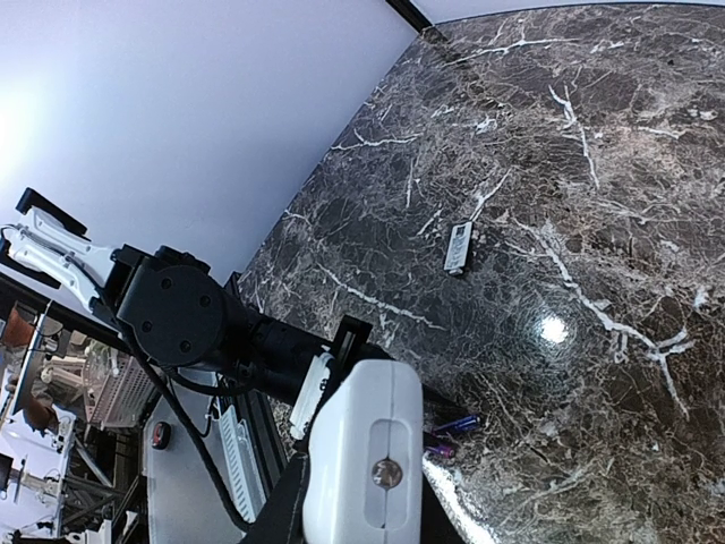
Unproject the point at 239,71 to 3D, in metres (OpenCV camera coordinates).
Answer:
(-0.224, -0.401, 0.684)

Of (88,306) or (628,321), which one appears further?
(88,306)

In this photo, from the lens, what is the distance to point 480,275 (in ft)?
1.122

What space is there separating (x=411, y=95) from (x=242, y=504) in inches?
26.77

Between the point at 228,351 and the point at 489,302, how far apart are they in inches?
8.56

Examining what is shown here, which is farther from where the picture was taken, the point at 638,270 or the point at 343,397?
the point at 638,270

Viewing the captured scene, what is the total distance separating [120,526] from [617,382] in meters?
1.110

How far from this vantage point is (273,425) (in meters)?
0.476

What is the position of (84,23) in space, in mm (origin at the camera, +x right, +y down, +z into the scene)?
(-520, -485, 520)

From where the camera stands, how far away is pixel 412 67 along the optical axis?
0.666 meters

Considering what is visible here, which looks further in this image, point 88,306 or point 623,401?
point 88,306

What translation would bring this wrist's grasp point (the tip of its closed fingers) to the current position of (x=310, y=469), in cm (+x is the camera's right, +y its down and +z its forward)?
(-0.9, -1.2, -2.2)

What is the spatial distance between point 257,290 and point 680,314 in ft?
2.156

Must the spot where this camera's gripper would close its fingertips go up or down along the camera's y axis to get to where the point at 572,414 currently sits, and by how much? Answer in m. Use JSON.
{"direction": "down", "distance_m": 0.044}

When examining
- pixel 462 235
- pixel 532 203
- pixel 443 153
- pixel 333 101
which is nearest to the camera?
pixel 532 203

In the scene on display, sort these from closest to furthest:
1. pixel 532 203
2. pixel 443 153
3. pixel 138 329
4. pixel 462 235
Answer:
1. pixel 138 329
2. pixel 532 203
3. pixel 462 235
4. pixel 443 153

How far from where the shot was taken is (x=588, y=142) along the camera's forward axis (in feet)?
0.995

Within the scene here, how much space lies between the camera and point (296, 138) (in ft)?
2.556

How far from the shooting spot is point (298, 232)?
0.691 meters

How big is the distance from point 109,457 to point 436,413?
12.966 feet

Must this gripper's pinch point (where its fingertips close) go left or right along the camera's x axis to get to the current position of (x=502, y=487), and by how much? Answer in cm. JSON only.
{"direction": "right", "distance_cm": 10.6}

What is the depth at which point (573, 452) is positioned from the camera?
8.20 inches

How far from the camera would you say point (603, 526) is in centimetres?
16.8

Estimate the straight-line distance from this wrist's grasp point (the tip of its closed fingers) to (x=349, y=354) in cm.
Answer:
16.3

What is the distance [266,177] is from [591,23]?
2.168 feet

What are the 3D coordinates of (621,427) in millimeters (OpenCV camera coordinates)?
(170, 98, 191)

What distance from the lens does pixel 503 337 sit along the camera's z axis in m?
0.295
